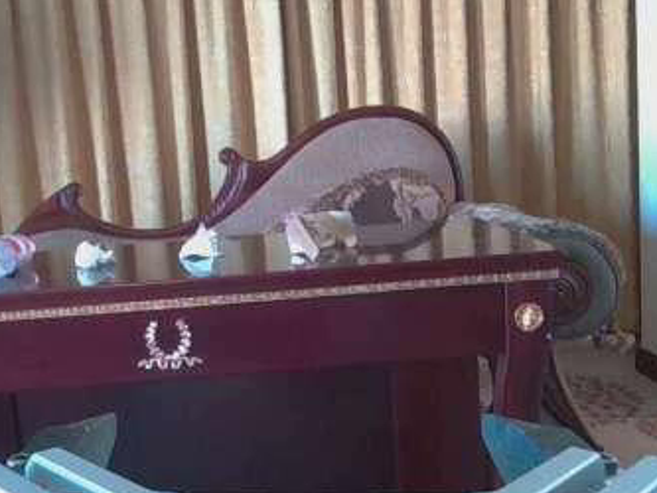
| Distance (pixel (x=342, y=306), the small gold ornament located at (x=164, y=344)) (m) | 0.27 |
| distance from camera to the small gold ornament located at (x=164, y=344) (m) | 1.14 |
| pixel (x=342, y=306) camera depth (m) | 1.15 |
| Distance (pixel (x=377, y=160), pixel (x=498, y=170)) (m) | 0.92 |
